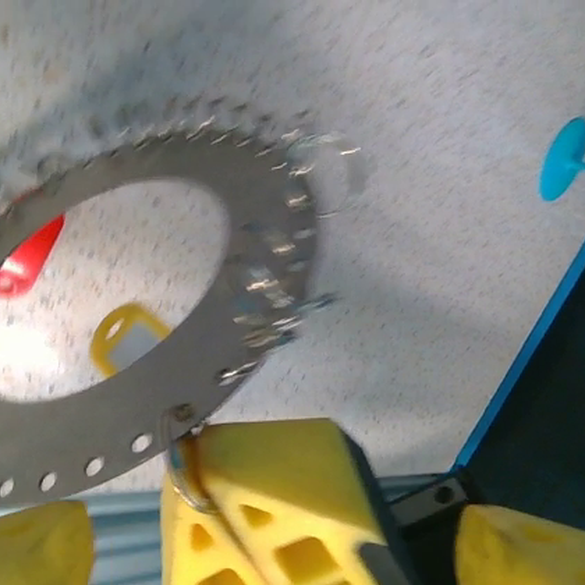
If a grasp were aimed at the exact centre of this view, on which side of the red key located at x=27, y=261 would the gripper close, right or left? right
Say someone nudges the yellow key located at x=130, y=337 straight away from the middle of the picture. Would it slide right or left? left
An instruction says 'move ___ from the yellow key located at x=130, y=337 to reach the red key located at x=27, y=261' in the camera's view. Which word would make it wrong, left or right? right
